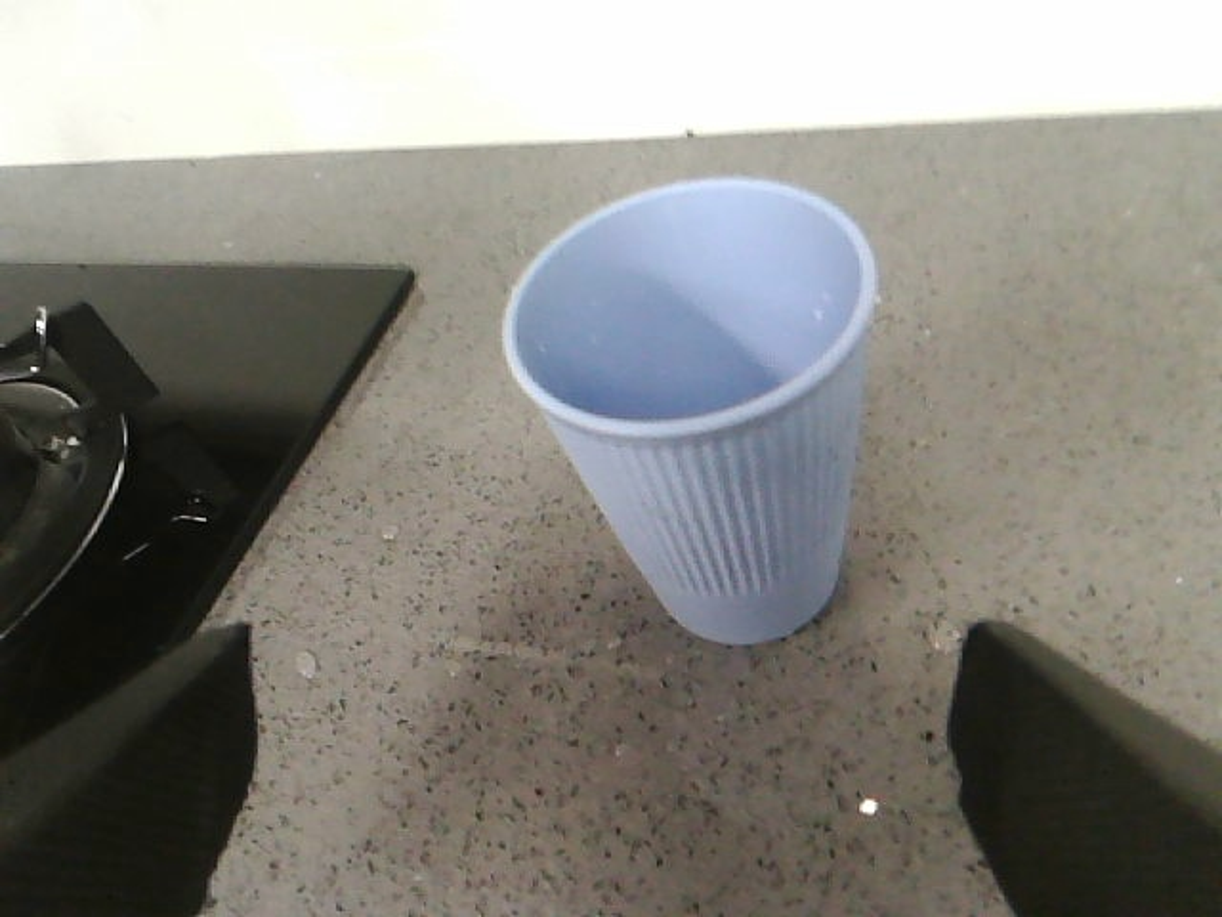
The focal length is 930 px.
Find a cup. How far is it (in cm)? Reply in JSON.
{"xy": [707, 421], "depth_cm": 17.9}
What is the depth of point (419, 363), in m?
0.39
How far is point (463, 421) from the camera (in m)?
0.36
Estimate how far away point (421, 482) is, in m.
0.34
